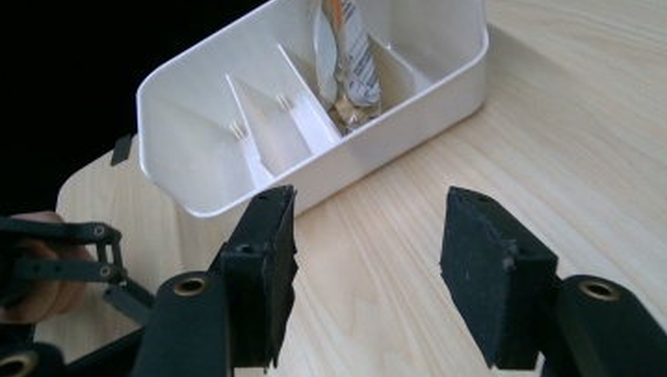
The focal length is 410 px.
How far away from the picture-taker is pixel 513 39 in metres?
0.325

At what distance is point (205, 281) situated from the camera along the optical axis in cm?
7.0

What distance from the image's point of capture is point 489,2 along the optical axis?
1.204 ft

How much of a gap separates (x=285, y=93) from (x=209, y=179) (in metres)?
0.104

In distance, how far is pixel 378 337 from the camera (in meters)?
0.222

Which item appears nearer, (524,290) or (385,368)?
(524,290)

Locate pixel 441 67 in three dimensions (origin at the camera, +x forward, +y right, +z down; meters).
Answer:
(0.328, 0.087, -0.098)

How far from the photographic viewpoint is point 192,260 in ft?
1.023

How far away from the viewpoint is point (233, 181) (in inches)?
13.50

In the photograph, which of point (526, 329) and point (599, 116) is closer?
point (526, 329)

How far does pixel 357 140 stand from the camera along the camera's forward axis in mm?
254

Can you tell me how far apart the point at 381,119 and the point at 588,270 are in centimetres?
13.7

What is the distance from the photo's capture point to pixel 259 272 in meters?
0.071

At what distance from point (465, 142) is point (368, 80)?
80 millimetres

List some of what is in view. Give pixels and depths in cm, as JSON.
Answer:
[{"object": "tray", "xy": [216, 140], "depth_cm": 36.6}]

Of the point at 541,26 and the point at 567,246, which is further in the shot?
the point at 541,26

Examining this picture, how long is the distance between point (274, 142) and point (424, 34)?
155 mm

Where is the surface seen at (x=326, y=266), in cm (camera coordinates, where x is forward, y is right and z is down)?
(26.2, -0.5, 5.1)
